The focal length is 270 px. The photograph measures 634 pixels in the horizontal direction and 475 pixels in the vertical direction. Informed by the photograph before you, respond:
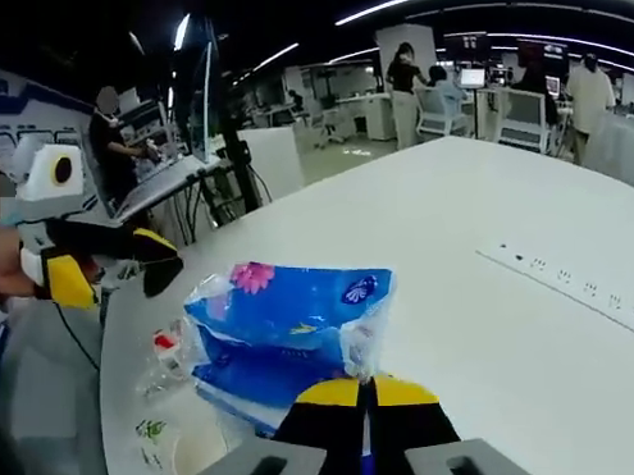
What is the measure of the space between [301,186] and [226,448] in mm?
2069

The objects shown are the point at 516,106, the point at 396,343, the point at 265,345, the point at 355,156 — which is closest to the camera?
the point at 265,345

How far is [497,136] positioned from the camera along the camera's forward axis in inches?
76.44

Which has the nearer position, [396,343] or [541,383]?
[541,383]

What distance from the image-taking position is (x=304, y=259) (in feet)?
1.34

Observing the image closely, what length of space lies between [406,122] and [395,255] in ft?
11.14

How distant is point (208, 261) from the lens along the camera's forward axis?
0.48 meters

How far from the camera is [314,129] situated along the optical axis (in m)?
4.70

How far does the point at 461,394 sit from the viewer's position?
176mm

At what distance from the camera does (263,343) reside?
13.0 centimetres

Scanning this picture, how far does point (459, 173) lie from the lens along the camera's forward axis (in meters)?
0.57

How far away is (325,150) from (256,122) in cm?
184.3

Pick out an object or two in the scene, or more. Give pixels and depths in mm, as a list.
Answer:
- tabletop (552, 339): 178 mm
- blue pack (290, 328): 137 mm

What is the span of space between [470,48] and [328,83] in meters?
3.44

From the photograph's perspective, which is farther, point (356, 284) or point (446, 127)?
point (446, 127)

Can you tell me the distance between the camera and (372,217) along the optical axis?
47.2 cm

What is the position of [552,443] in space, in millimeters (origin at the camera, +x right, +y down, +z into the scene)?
(176, 162, 100)

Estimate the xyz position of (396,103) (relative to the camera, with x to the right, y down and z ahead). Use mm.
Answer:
(986, -1813, 3182)
